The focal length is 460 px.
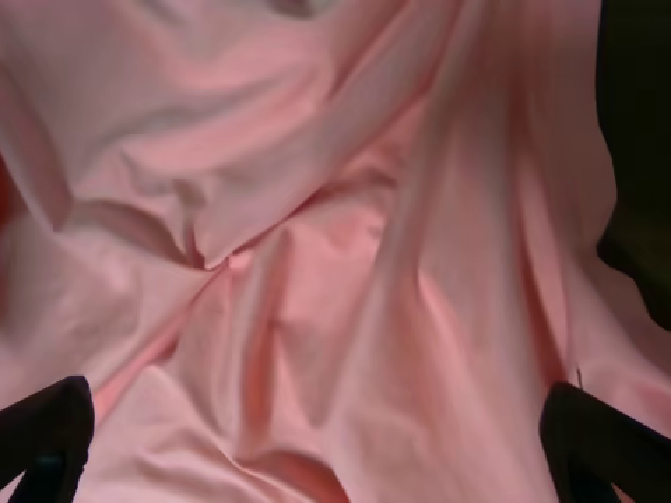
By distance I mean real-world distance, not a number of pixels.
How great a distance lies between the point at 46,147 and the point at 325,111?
0.510 ft

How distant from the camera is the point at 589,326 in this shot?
6.63 inches

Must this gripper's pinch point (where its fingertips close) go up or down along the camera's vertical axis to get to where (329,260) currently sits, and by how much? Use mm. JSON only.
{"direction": "up", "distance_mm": 31}

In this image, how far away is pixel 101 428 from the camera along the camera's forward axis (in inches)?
9.03

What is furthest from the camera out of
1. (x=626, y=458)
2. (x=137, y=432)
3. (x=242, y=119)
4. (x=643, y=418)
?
(x=137, y=432)

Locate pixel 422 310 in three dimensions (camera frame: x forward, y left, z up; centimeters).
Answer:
(18.3, -3.5, -2.4)

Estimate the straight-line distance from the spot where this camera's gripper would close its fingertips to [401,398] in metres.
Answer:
0.099

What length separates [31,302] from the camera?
236mm

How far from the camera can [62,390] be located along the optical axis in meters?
0.083

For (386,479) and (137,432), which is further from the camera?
(137,432)

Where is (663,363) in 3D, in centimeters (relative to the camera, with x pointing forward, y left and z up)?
(16.1, -11.4, -3.9)

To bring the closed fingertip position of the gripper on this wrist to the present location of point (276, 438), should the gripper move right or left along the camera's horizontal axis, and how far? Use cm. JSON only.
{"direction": "left", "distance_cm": 2.3}

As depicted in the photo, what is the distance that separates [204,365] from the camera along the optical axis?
0.211 meters

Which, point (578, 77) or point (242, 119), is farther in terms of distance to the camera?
point (242, 119)

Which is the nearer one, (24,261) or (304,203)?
(304,203)

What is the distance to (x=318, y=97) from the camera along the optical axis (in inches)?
7.65

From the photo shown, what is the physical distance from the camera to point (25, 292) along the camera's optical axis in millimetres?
237

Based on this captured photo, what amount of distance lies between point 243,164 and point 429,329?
104mm

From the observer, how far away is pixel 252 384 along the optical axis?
204 mm

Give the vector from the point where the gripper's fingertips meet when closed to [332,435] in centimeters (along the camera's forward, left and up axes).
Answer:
(9.7, -0.2, -4.3)

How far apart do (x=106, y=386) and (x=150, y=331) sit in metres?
0.040

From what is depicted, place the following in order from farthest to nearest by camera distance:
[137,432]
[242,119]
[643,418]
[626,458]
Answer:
[137,432], [242,119], [643,418], [626,458]

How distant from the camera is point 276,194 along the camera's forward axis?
0.624 feet

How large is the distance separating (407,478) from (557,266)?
0.331 ft

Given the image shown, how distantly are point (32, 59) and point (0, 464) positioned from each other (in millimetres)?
243

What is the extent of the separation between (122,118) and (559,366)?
222 mm

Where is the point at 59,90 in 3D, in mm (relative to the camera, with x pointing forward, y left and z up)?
(229, 144, 84)
